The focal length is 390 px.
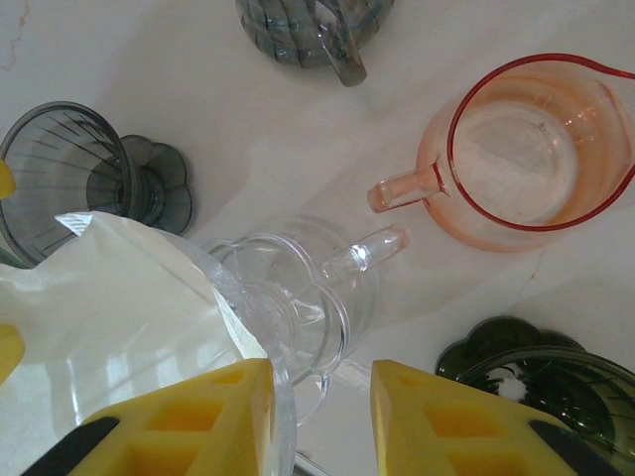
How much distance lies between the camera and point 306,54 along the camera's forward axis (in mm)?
248

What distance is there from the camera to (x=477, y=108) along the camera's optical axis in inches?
9.76

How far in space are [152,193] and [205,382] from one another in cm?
24.3

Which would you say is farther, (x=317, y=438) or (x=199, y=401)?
(x=317, y=438)

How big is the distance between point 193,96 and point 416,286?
21.8 centimetres

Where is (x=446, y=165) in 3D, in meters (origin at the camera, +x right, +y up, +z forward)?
(0.060, 0.033, 0.178)

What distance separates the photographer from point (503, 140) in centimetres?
24.5

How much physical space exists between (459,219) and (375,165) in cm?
6.6

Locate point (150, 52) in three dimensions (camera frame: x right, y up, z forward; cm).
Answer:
(-13.2, 14.8, 30.8)

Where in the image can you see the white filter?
(120, 297)

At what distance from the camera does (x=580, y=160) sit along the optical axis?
233mm

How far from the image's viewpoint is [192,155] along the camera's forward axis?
0.302 metres

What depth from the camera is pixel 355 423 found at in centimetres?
27.6

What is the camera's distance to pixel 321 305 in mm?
278

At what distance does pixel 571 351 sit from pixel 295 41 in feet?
0.732

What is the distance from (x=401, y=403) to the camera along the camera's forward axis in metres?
0.069

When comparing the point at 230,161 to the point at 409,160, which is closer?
the point at 409,160
